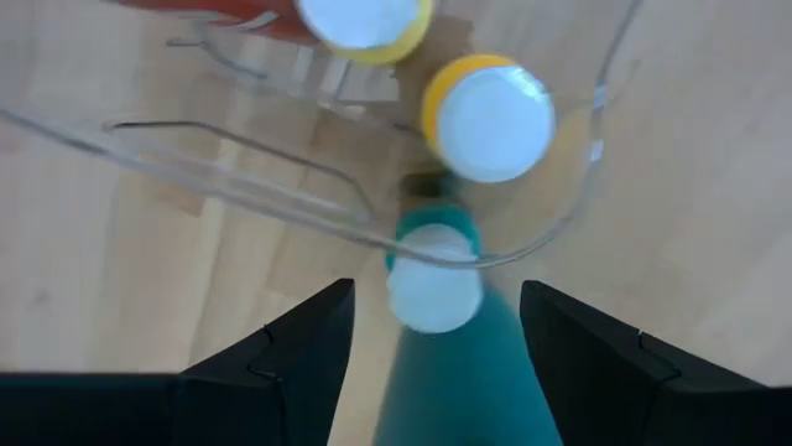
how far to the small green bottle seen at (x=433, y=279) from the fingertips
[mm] 6 millimetres
